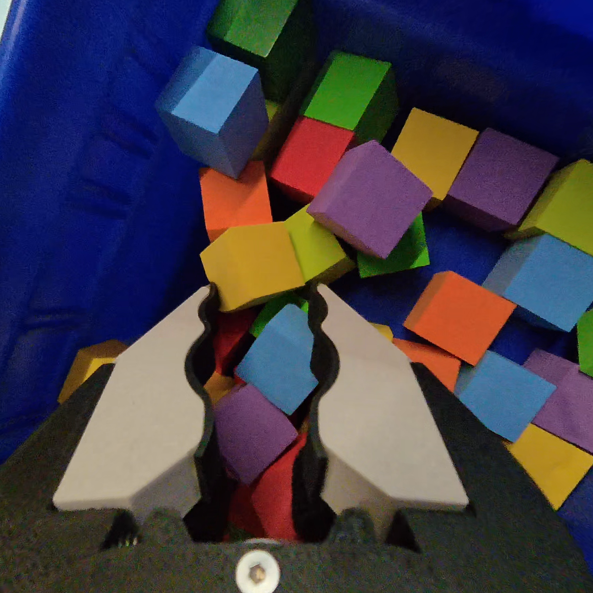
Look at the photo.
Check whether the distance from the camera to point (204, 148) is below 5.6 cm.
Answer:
no
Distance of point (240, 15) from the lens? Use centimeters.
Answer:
Its depth is about 12.2 cm.
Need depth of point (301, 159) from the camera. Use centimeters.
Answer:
About 13.7 cm.
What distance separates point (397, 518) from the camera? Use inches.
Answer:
Roughly 2.4 in.
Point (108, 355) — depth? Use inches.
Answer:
Around 5.4 in.
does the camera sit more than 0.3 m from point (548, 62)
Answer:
no
